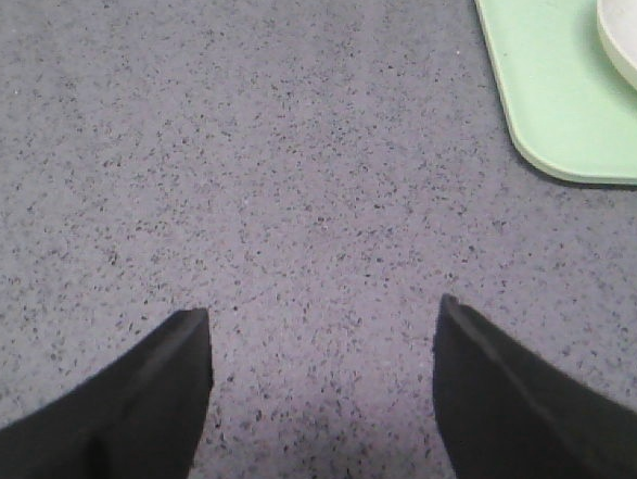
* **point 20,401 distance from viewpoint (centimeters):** 22.4
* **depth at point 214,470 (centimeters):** 21.2
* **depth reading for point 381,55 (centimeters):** 35.7
